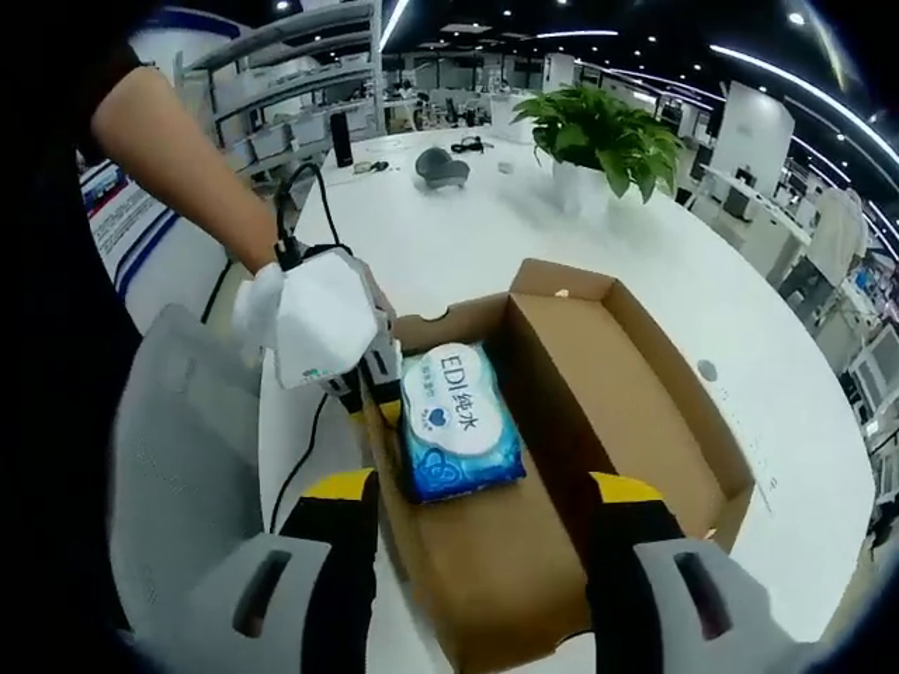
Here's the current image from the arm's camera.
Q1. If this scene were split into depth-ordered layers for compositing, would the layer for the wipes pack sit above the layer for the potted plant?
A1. Yes

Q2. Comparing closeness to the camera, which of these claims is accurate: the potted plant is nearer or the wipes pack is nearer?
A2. The wipes pack is nearer

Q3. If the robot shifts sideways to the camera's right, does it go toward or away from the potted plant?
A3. Toward

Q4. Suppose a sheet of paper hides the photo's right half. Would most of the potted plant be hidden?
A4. Yes

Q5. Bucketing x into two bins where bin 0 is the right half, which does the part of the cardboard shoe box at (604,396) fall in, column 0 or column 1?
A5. Column 0

